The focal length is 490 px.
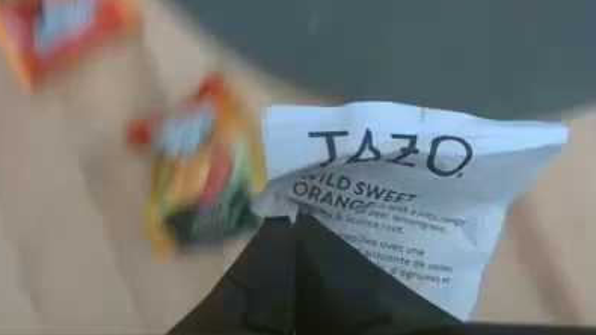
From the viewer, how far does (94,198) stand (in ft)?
0.72

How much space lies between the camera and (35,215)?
0.22 meters

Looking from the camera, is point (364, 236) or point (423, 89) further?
point (423, 89)

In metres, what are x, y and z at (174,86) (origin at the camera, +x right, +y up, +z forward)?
(-0.058, 0.038, 0.224)

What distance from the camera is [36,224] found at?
218 millimetres

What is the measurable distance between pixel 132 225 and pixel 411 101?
141mm

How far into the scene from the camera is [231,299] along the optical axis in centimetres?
6.6

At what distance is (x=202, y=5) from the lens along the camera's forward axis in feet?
0.73

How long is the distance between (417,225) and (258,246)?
3.9cm

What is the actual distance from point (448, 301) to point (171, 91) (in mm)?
156

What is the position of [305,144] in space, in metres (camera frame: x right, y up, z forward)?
(0.001, 0.005, 0.094)

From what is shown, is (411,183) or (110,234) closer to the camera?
(411,183)

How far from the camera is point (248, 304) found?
2.57 inches

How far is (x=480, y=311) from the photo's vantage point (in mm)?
234

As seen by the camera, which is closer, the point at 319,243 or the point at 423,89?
the point at 319,243

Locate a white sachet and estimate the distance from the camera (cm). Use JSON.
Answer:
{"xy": [406, 186], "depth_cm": 10.3}

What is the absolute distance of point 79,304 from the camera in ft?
0.72

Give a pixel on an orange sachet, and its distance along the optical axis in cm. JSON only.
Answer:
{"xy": [195, 181], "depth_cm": 20.8}

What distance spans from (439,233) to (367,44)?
0.14m
